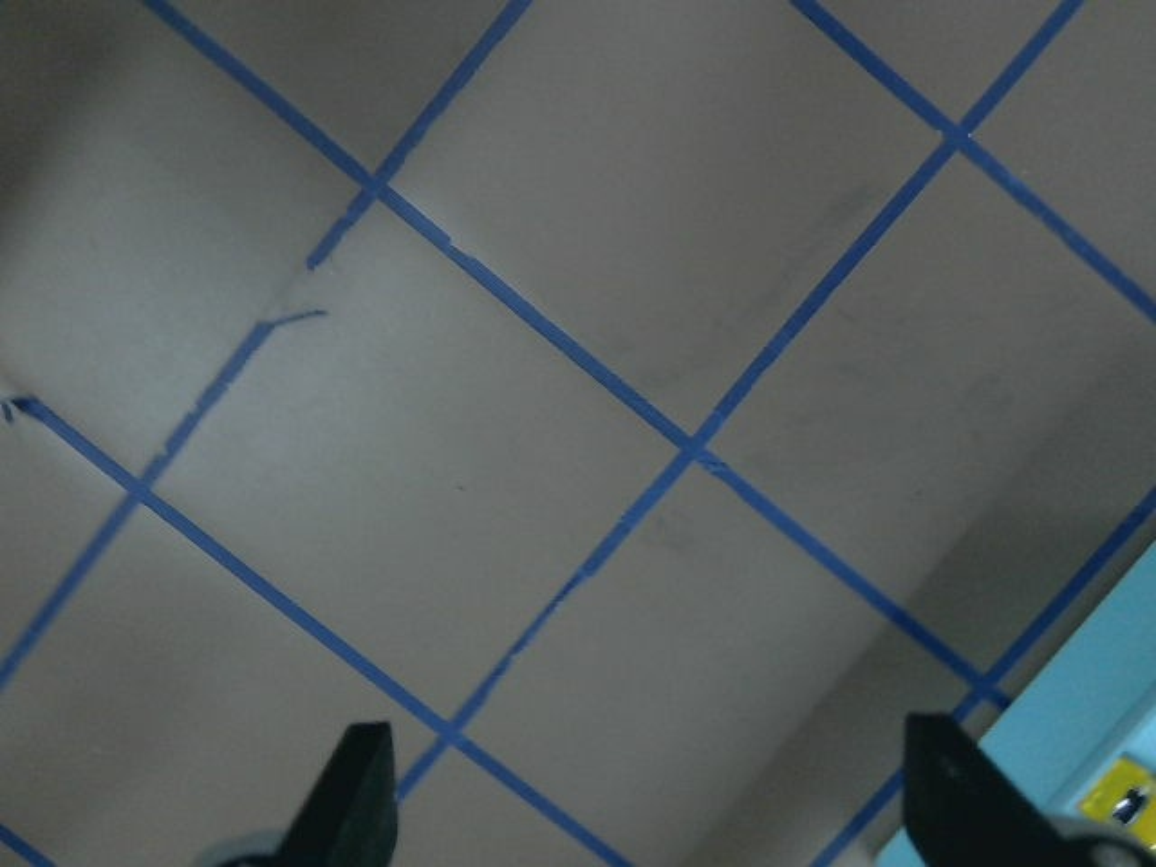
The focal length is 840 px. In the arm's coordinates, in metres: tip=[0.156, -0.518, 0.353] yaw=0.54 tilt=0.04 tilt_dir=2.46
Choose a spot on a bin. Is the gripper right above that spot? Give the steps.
Bin: at (1084, 741)
Where the gripper would land: (611, 493)
Offset right in the image ≈ 0.251 m
Offset up in the image ≈ -0.128 m
Image right, in the arm's axes = (cos(yaw), sin(yaw)) = (cos(0.54), sin(0.54)) = (0.858, 0.514)
Image up, in the arm's axes = (-sin(yaw), cos(yaw)) = (-0.514, 0.858)
Move = offset right × image right + offset up × image up = 0.251 × (0.858, 0.514) + (-0.128) × (-0.514, 0.858) = (0.281, 0.019) m
Target = tip + move = (0.156, -0.518) + (0.281, 0.019) = (0.437, -0.499) m
Distance to move = √(0.281² + 0.019²) = 0.282 m
Lined up (within 0.02 m)? 0.282 ≥ 0.02, so no
